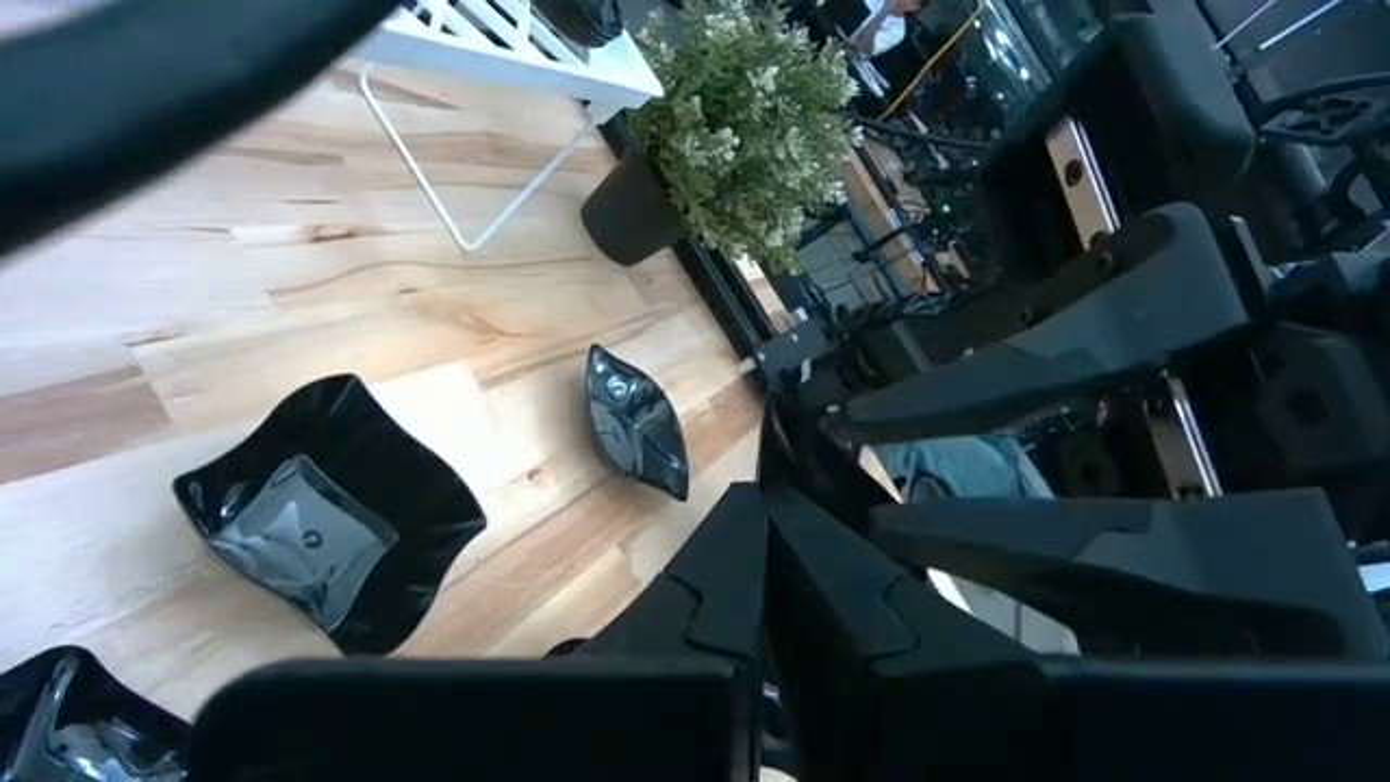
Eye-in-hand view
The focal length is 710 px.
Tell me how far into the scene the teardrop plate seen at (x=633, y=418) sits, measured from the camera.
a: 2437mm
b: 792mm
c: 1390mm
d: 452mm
d
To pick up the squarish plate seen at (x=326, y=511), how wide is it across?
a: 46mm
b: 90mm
b
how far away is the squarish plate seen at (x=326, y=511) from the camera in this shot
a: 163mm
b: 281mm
b
